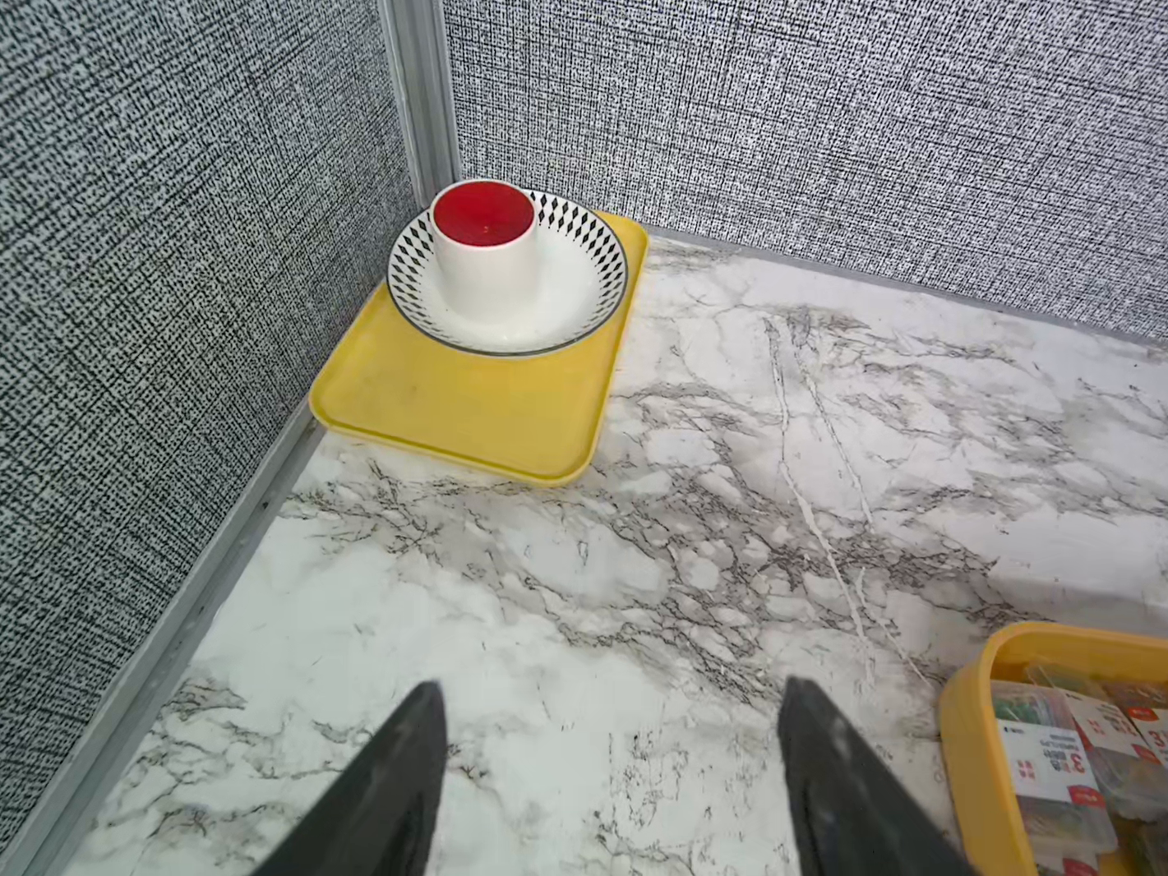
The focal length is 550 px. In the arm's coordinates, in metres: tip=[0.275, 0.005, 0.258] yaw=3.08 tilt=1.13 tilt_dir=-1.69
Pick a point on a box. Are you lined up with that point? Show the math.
Box: pixel (969, 712)
Where the gripper would land if it went straight down: (552, 804)
Offset right in the image ~ 0.224 m
Offset up in the image ~ 0.038 m
Image right, in the arm's axes = (cos(yaw), sin(yaw)) = (cos(3.08), sin(3.08)) = (-0.998, 0.062)
Image up, in the arm's axes = (-sin(yaw), cos(yaw)) = (-0.062, -0.998)
Move = offset right * image right + offset up * image up = 0.224 * (-0.998, 0.062) + 0.038 * (-0.062, -0.998) = (-0.226, -0.024) m
New position = tip + move = (0.275, 0.005) + (-0.226, -0.024) = (0.049, -0.019) m
Length of the move = sqrt((-0.226)**2 + (-0.024)**2) = 0.227 m
Lined up (within 0.02 m)? 0.227 >= 0.02, so no
